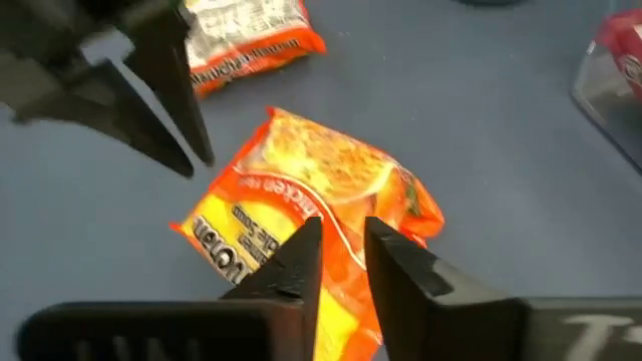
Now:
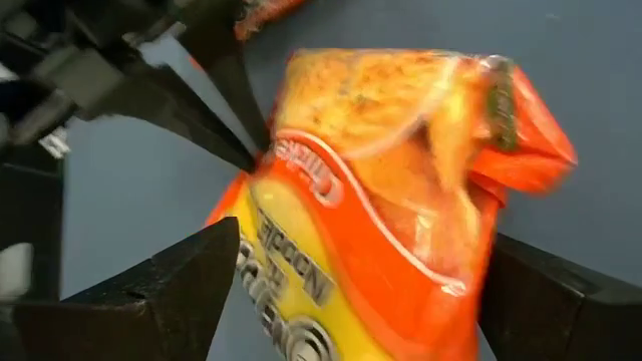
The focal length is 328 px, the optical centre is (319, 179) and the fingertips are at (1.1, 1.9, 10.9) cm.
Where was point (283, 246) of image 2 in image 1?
[263, 236]
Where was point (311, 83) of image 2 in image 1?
[299, 146]
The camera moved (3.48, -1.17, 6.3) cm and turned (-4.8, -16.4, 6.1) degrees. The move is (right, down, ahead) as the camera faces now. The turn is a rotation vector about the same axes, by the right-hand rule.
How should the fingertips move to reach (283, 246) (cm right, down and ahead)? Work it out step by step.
Match in image 1: (263, 236)
Lens distortion: small
Corrected for the turn = (263, 236) rotated by (4.8, 16.4, -6.1) degrees = (362, 208)
Shift in x = 362 − 283 = 79 px
Pixels from centre = 362 − 319 = 43 px
Depth = (focal length × move right − pixels from centre × move ahead) ÷ shift = (328 × 3.48 − 43 × 6.3) ÷ 79 = (1141.44 − 270.9) ÷ 79 = 870.54 ÷ 79 = 11.0 cm
Right of the camera = (x − centre x) × depth ÷ focal length = (283 − 319) × 11.0 ÷ 328 = -1.2 cm
Down from the camera = (y − centre y) × depth ÷ focal length = (246 − 179) × 11.0 ÷ 328 = 2.2 cm
Offset = (right, down, depth) − fingertips = (-1.2, 2.2, 11.0) − (1.1, 1.9, 10.9) = (-2.3, 0.3, 0.1) cm
Between the fingers? maybe
